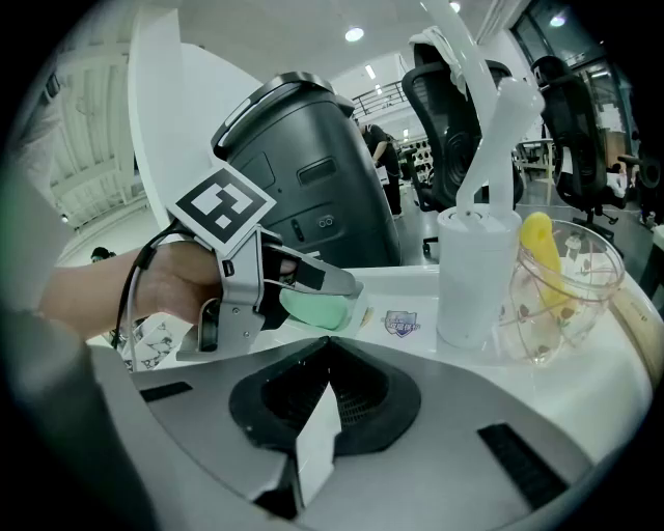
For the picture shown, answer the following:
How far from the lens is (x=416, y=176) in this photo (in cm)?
78.3

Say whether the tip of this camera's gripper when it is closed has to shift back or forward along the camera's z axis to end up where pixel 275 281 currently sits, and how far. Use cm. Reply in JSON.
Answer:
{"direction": "forward", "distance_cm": 2.5}

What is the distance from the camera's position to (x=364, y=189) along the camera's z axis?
1.545 feet

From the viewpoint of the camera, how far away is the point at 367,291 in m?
0.220

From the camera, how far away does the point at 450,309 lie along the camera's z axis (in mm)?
104

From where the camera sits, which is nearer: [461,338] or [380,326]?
[461,338]

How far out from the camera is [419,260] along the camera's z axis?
3.527ft

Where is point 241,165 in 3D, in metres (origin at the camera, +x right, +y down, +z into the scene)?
(-0.347, -0.376, 0.499)

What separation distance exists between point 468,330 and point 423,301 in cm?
7.5

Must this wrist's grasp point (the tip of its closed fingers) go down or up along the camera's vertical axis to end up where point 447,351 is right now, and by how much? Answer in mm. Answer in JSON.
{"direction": "down", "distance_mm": 29}

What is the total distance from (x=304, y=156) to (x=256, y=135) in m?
0.205

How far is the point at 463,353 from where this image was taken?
4.11 inches

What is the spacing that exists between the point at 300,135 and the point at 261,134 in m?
0.147

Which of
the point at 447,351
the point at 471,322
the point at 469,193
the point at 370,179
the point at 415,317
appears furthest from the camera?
the point at 370,179

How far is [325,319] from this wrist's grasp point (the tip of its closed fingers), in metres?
0.079

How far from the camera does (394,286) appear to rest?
19.7cm

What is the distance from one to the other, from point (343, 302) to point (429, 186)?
3.397 feet

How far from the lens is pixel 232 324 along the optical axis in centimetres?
10.7

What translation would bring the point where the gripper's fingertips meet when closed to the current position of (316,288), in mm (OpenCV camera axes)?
(-7, -28, 43)

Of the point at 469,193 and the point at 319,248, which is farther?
the point at 319,248

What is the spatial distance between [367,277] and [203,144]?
0.778 meters

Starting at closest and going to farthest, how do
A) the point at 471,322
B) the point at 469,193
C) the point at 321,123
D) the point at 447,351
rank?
the point at 469,193 → the point at 471,322 → the point at 447,351 → the point at 321,123

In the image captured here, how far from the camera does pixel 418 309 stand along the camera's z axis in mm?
165

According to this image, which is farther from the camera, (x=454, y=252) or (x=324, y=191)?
(x=324, y=191)

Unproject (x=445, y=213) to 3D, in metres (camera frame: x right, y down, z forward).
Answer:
(0.082, -0.035, 0.095)

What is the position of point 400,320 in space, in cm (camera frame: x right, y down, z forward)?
(8.0, 6.7, 16.5)

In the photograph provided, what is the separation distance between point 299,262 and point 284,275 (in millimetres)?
18
